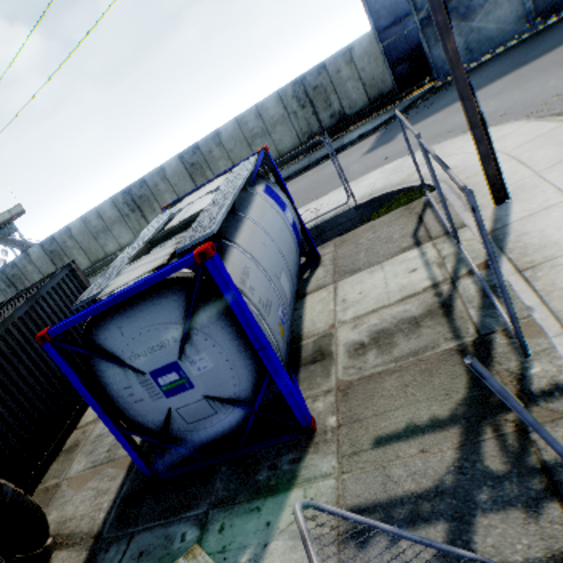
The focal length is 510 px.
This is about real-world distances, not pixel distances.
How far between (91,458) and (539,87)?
16842 millimetres

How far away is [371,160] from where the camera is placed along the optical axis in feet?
68.7

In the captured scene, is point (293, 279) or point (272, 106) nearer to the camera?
point (293, 279)

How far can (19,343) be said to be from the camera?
11.0m

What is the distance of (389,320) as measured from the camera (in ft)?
29.6

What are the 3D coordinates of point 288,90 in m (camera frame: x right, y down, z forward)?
(0.07, -9.24, 27.91)

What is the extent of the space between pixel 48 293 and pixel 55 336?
6535mm

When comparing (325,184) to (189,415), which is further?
(325,184)

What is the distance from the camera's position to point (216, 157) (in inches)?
1153

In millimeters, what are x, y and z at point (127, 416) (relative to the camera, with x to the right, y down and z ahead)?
(-2406, 2100, 7494)

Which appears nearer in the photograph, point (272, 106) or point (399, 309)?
point (399, 309)

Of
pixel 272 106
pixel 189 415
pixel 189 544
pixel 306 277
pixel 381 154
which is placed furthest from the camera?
pixel 272 106

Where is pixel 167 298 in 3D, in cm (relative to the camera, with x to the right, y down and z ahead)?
(-153, 24, 668)

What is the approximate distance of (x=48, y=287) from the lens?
1280 cm

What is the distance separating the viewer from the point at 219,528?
242 inches

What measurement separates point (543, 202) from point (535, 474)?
21.2 feet

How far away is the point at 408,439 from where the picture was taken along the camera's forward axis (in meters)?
6.22

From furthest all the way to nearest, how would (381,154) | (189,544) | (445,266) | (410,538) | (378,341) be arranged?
(381,154) > (445,266) > (378,341) > (189,544) > (410,538)

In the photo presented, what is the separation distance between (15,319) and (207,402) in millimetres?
6623

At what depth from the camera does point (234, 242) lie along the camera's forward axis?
323 inches

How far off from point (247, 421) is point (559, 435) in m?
3.81

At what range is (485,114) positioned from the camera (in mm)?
18467

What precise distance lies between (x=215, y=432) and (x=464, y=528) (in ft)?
12.4
